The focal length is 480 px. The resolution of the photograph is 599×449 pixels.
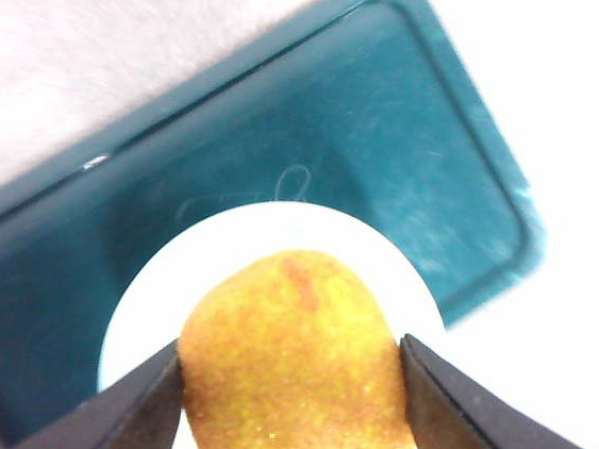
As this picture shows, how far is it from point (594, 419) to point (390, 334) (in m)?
0.209

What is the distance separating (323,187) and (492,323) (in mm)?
111

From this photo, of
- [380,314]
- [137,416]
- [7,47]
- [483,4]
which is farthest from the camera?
[483,4]

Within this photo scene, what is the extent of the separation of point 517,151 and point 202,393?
0.209 meters

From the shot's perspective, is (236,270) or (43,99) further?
(43,99)

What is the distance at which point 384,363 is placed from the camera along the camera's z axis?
0.345 ft

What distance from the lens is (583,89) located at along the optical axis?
0.825 feet

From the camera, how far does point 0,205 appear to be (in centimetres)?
21.7

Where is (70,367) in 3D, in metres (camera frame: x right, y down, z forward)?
(-0.105, 0.066, 0.221)

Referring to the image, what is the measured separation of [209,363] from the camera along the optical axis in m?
0.102

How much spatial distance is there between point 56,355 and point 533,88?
0.265m

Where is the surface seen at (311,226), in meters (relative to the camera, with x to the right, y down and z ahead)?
(0.005, 0.001, 0.186)

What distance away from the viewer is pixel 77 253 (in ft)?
0.730

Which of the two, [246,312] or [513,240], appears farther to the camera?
[513,240]

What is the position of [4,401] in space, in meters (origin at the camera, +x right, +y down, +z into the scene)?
(-0.133, 0.080, 0.216)

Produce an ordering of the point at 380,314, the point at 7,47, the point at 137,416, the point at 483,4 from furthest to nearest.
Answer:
the point at 483,4, the point at 7,47, the point at 380,314, the point at 137,416

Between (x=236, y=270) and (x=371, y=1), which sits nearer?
(x=236, y=270)

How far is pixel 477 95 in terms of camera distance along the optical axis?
0.788 feet

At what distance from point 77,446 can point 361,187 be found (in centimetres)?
18.2

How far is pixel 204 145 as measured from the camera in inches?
8.99

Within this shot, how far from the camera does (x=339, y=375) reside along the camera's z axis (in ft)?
0.327

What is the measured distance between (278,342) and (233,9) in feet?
0.604

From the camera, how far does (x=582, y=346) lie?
253mm
